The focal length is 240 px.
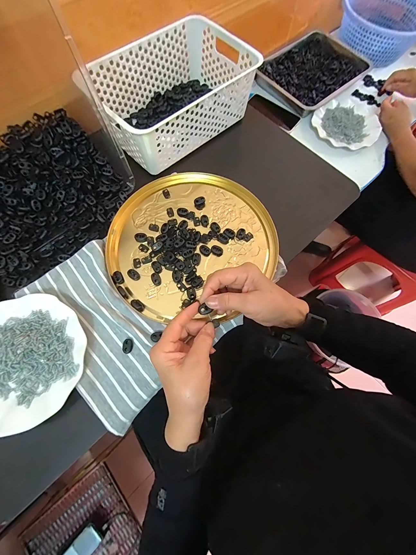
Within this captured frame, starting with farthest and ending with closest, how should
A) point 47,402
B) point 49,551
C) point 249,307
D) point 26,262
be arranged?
point 49,551
point 26,262
point 47,402
point 249,307

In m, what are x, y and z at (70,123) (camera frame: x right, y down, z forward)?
(-0.249, -0.279, 0.433)

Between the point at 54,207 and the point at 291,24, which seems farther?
the point at 291,24

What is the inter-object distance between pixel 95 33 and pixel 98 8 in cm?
3.3

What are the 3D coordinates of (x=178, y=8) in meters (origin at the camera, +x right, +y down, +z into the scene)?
(-0.059, -0.544, 0.484)

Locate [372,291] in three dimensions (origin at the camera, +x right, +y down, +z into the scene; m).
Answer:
(0.852, 0.072, 1.238)

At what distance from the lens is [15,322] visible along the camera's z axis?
0.37m

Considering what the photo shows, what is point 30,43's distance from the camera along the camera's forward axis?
366 millimetres

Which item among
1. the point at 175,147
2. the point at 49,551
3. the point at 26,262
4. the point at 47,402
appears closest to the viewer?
the point at 47,402

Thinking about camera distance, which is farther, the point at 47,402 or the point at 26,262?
the point at 26,262

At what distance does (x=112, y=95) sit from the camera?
494 millimetres

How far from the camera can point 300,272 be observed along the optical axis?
122.9 centimetres

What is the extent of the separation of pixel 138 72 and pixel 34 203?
34.6 centimetres

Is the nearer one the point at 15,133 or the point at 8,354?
the point at 8,354

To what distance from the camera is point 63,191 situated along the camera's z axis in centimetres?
42.9

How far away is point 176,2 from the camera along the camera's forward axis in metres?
0.47

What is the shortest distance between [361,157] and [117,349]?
2.503 ft

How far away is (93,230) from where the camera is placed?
439 mm

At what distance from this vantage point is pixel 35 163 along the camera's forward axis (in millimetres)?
420

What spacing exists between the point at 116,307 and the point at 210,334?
179mm

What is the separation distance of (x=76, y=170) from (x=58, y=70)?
157mm

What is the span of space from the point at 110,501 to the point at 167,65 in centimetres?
110.1

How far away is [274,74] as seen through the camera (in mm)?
719
